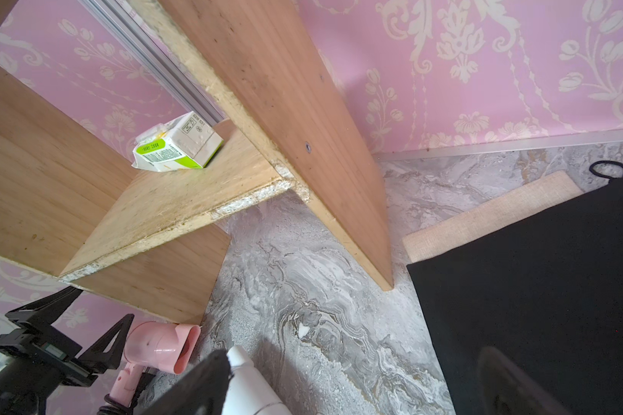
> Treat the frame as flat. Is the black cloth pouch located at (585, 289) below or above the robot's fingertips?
above
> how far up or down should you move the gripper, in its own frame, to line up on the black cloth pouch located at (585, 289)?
down 7.1 cm
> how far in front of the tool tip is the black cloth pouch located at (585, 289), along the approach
12.1 cm
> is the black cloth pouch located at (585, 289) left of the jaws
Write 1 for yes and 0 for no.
0
